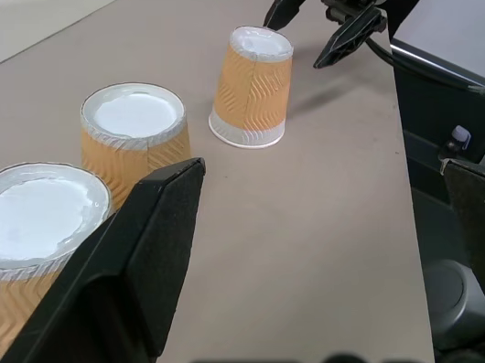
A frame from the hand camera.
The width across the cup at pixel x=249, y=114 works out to 6.4 centimeters.
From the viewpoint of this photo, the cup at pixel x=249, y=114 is 32.7 centimeters away.
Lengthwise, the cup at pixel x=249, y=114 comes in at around 11.2 centimeters.
